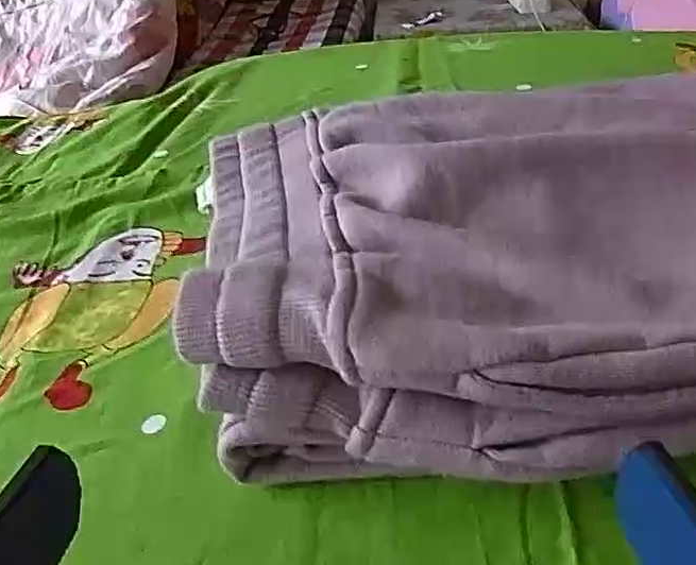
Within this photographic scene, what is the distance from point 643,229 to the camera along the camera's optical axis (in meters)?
0.237

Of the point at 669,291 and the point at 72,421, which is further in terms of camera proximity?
the point at 72,421

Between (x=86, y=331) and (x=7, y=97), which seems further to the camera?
(x=7, y=97)

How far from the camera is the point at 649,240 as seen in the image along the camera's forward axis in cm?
23.1

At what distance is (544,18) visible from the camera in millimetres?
1324

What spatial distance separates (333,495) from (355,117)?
0.182 metres

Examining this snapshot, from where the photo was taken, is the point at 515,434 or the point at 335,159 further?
the point at 335,159

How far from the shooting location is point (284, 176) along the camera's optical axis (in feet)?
0.962

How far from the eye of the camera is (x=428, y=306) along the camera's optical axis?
198 mm

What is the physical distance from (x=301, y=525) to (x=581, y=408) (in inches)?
3.87

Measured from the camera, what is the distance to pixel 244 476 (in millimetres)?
220

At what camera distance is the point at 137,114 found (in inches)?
21.20

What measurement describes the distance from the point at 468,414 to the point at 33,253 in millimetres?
300

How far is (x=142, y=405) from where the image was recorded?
265 millimetres

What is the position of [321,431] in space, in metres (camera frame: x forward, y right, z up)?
(0.203, -0.008, -0.047)

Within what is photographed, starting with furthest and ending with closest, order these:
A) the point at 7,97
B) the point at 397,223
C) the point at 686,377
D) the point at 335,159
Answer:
1. the point at 7,97
2. the point at 335,159
3. the point at 397,223
4. the point at 686,377

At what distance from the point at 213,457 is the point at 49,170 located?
331mm

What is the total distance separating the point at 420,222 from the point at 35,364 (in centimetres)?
19.7

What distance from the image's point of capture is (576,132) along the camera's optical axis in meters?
0.280

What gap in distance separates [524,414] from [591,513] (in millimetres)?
47

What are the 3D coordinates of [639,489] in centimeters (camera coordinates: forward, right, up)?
(10.4, 5.1, -3.7)

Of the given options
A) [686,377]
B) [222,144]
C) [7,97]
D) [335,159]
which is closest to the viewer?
[686,377]

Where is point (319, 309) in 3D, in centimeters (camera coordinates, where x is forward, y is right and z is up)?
(19.3, -0.8, -0.8)
